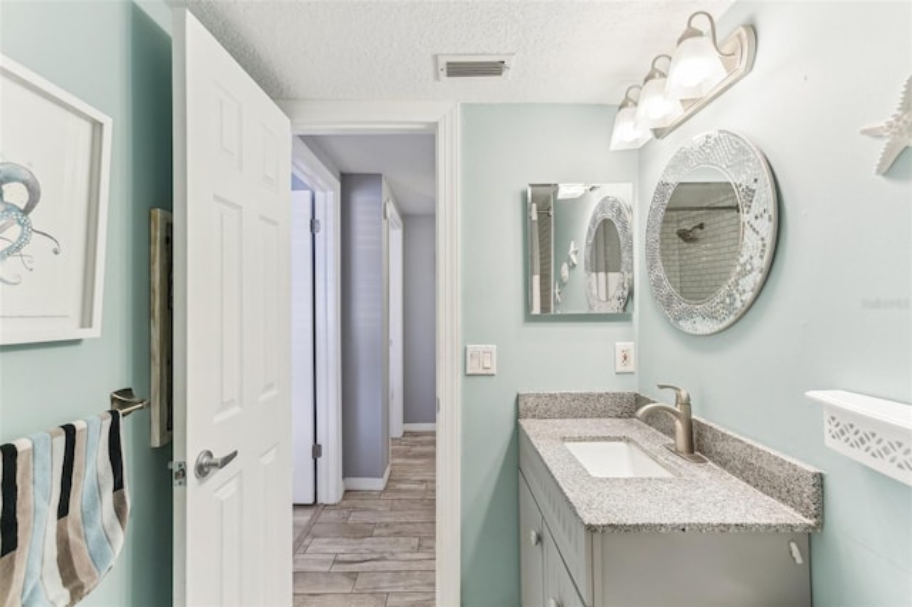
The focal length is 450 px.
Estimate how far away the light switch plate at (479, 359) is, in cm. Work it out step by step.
Opposite edges: (465, 359), (496, 359)
Real size ~ 12.6 cm
Size in pixels = 496 - 465 = 31 px
Distance from the camera = focal length * real size / size in pixels = 450 * 12.6 / 31 = 182.9 cm
